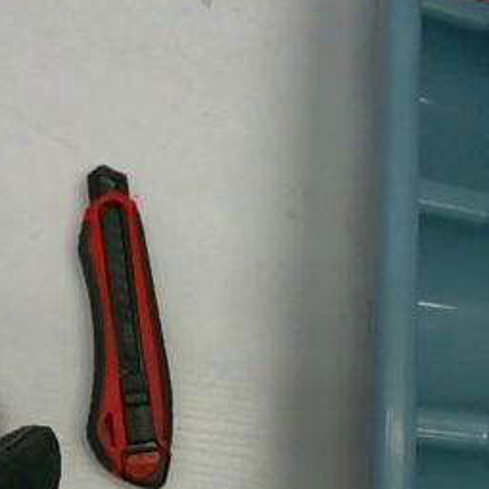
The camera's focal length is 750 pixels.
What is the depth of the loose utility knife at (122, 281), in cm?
37.0
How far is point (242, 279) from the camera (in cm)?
39.5
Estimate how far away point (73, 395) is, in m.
0.35
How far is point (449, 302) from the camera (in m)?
0.42
